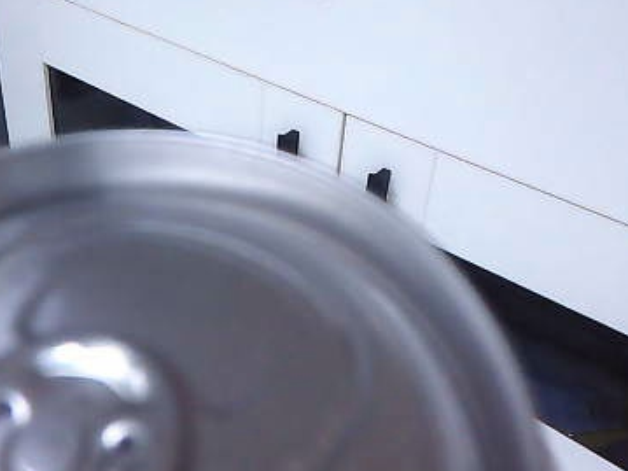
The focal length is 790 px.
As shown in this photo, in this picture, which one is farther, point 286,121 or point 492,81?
point 286,121

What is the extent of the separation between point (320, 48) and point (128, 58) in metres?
0.202

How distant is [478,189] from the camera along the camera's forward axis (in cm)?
50.3

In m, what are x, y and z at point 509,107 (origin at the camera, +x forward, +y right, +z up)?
(0.464, 0.113, 0.074)

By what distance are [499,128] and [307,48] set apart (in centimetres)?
14.2

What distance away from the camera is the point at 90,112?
0.716 meters

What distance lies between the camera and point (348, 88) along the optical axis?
1.724ft

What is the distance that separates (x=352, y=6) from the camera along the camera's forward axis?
0.493 m

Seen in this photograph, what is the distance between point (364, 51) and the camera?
19.84 inches

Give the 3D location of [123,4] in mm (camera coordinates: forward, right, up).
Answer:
(619, -153, 185)

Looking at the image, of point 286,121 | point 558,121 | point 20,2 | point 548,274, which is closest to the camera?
point 558,121

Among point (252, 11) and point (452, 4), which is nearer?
point (452, 4)

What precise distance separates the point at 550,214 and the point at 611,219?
3.5 cm

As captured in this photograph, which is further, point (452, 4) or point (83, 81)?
point (83, 81)

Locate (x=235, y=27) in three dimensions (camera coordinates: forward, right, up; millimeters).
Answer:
(560, -56, 150)

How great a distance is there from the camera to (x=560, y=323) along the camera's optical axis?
517mm

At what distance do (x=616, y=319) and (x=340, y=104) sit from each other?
217mm

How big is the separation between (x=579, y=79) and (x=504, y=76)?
0.138 feet

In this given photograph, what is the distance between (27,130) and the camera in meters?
0.795

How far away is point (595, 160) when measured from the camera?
1.471 ft

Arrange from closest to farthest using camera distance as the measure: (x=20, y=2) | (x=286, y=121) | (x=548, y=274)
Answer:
(x=548, y=274)
(x=286, y=121)
(x=20, y=2)

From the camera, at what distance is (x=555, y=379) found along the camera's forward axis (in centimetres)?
54.0
